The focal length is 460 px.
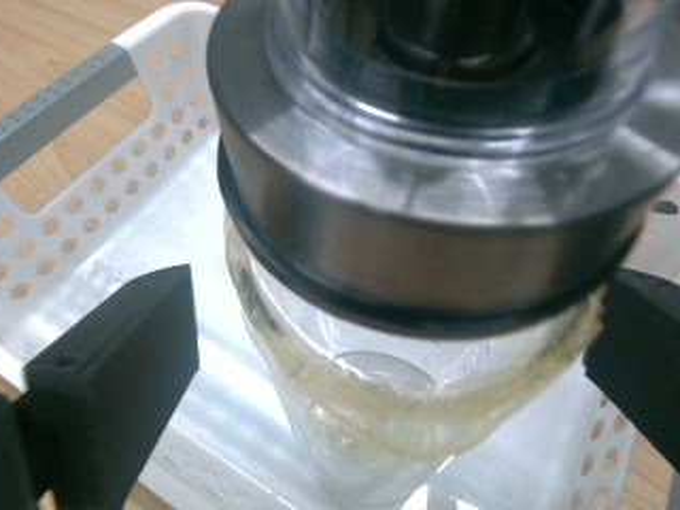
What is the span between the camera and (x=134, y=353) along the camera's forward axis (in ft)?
0.230

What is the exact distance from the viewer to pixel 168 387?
8.2 centimetres

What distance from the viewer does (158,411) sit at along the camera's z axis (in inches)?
3.11

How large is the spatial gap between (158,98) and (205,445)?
165 mm

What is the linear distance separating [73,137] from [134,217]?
84mm

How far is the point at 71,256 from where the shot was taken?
223 millimetres

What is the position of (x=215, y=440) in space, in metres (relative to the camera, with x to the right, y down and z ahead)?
(-0.050, 0.075, 0.187)

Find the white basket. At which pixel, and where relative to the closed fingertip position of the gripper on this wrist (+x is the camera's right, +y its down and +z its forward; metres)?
(56,307), offset (-0.144, 0.018, 0.106)

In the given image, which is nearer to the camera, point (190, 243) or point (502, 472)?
point (502, 472)

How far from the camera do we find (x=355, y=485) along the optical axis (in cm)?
15.5

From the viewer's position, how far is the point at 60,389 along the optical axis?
0.195 ft

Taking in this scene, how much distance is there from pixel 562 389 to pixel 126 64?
23.7 centimetres

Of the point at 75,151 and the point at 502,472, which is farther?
the point at 75,151

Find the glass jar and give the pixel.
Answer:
(398, 402)

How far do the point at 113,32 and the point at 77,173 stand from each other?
13.7cm

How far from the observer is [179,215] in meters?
0.247

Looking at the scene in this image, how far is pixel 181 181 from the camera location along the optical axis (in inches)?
10.20

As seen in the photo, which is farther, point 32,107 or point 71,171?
point 71,171

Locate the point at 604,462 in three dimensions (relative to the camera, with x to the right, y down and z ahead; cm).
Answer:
(9.2, 7.2, 15.7)
